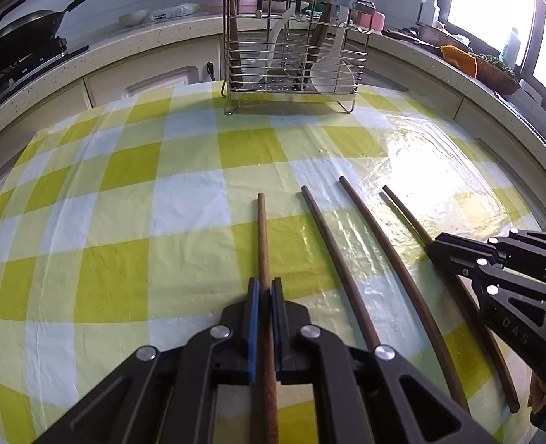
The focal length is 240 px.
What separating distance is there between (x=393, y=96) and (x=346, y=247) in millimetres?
363

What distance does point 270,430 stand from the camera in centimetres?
8.3

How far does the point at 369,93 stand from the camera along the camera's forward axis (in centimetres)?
34.1

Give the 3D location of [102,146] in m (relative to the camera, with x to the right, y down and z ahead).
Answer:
(-0.188, -0.085, 0.206)

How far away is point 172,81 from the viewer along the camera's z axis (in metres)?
0.408

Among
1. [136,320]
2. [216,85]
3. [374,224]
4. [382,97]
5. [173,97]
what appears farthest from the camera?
[382,97]

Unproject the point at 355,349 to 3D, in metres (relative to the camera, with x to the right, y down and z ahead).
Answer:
(0.029, 0.044, 0.071)

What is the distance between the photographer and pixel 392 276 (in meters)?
0.141

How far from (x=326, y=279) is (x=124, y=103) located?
35.1 centimetres

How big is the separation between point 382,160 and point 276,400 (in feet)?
0.730

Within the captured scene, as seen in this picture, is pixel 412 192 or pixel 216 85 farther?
pixel 216 85

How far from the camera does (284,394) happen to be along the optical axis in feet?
0.317

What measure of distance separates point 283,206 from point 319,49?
8.25 inches

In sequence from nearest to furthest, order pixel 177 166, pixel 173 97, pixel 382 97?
pixel 177 166
pixel 173 97
pixel 382 97

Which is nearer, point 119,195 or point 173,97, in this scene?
point 119,195

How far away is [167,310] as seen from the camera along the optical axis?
11.8 cm

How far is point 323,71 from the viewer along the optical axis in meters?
0.235

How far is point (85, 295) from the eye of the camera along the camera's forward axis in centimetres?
11.4

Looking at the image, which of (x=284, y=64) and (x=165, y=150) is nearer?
(x=165, y=150)

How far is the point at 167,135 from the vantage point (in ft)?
0.716

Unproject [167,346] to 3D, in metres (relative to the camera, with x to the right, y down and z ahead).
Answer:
(-0.056, 0.066, 0.106)

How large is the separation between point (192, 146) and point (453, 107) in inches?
21.46
